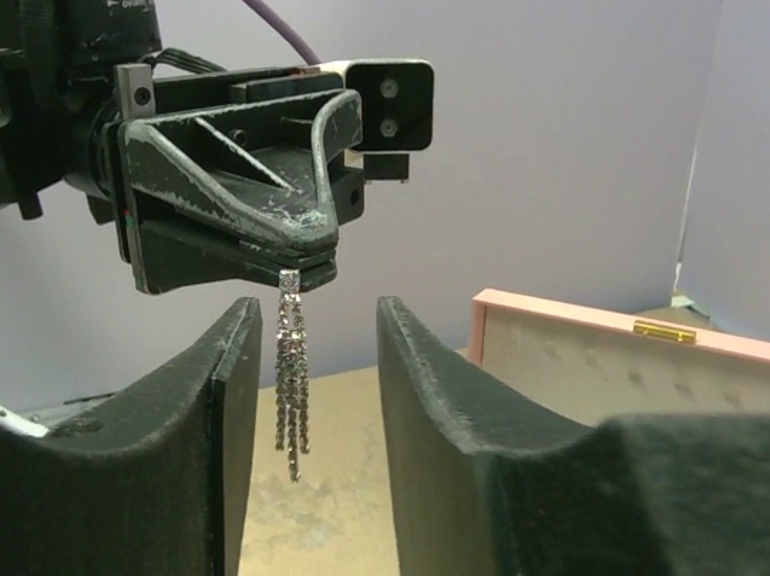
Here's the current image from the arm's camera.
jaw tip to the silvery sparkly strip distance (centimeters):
1.0
